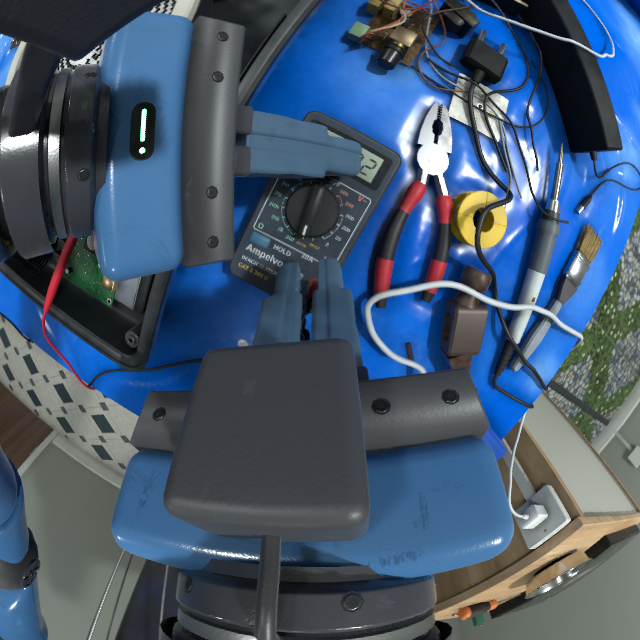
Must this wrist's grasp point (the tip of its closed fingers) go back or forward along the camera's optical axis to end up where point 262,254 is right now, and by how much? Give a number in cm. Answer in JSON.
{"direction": "forward", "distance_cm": 3.4}

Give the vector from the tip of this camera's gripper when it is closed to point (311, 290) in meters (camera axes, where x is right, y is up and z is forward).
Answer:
(-0.001, -0.003, 0.010)

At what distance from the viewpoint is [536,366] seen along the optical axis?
245mm

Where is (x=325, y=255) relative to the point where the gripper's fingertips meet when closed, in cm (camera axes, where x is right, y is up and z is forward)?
(0.8, 2.2, 3.3)

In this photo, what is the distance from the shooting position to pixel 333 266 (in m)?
0.139

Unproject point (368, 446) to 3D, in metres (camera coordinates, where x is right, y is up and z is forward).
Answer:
(0.011, -0.028, 0.060)

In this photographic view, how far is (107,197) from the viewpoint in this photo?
6.5cm

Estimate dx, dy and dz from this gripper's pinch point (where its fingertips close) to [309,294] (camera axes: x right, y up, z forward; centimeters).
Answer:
(-0.2, -0.6, 0.7)

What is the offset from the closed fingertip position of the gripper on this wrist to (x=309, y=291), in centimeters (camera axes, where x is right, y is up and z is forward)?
(-0.2, -0.4, 1.1)

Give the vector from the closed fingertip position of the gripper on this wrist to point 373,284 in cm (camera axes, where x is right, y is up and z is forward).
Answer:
(4.5, 0.7, 6.6)

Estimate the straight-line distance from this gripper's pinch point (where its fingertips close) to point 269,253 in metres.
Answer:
0.050

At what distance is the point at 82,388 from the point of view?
1.175 meters

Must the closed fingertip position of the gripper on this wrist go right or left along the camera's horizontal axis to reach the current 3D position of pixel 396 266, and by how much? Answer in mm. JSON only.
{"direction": "right", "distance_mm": 62}

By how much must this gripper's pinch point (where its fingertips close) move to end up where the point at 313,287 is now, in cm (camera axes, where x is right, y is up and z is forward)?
(0.1, -0.1, 1.2)

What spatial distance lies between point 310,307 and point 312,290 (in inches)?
0.42

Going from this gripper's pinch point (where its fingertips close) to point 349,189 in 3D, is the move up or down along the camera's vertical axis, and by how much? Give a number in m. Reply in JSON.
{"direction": "up", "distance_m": 0.062}

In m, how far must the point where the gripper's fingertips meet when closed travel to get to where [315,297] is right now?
0.036

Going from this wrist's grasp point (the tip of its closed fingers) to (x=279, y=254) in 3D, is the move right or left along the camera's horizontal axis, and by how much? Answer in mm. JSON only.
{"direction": "left", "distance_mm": 22}

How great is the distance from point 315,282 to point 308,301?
25mm
